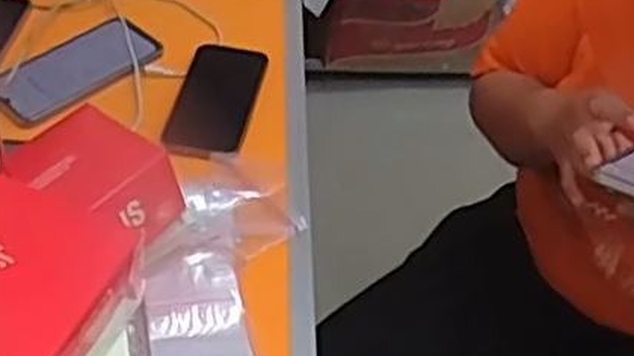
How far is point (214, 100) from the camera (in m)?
0.89
